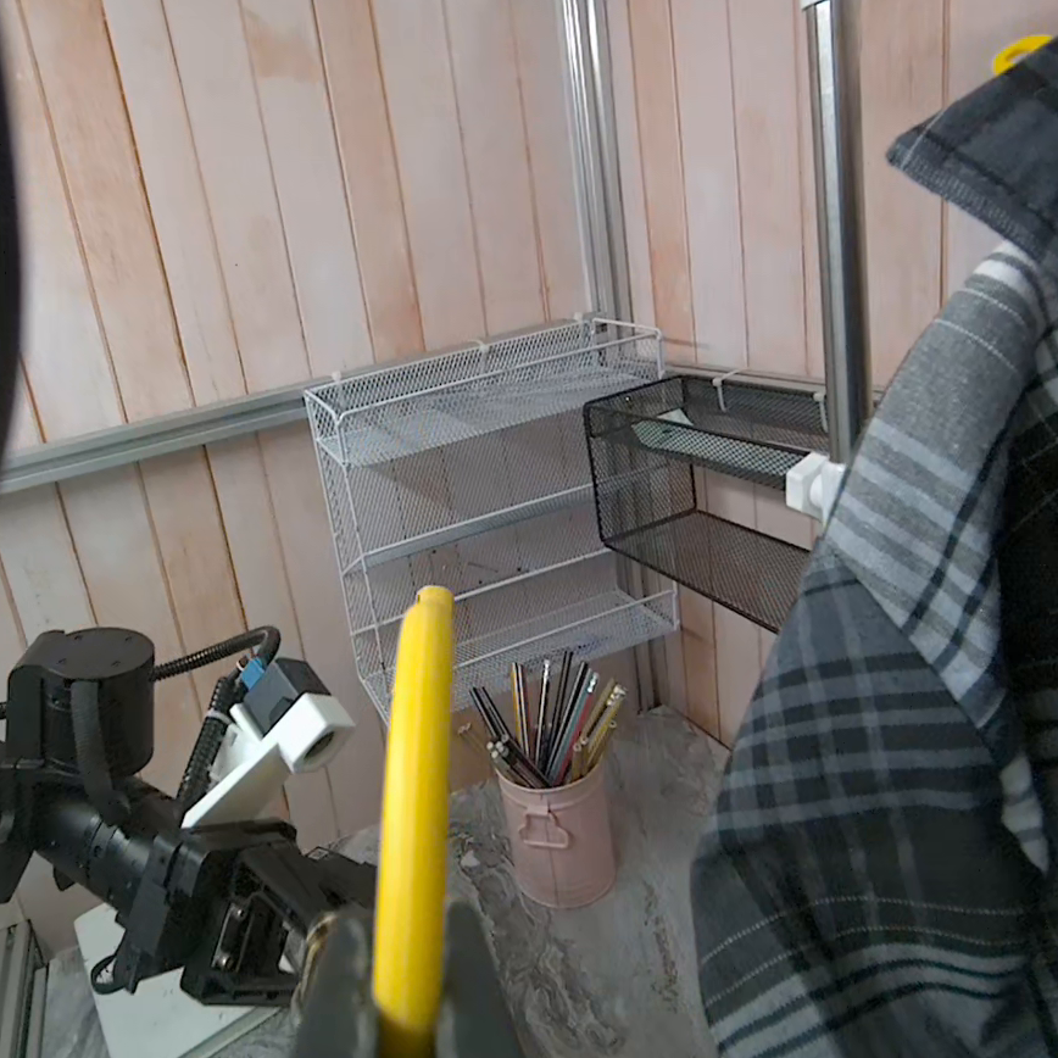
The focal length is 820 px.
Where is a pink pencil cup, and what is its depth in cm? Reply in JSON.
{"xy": [564, 850], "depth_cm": 71.0}
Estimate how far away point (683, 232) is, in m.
0.81
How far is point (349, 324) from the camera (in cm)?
84.4
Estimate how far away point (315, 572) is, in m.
0.88
